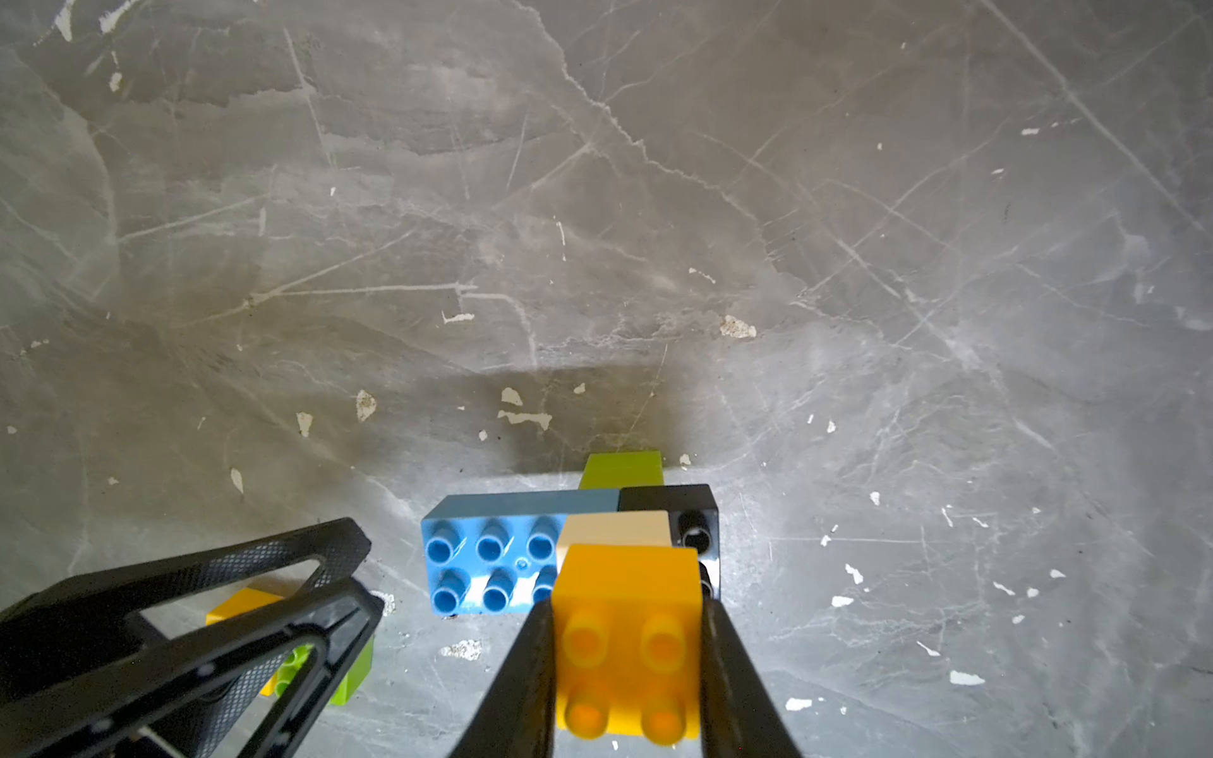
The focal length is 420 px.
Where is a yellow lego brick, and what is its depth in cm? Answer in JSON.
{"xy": [625, 595], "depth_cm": 8.1}
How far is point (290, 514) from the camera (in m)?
0.202
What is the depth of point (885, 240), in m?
0.178
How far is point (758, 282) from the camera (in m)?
0.181
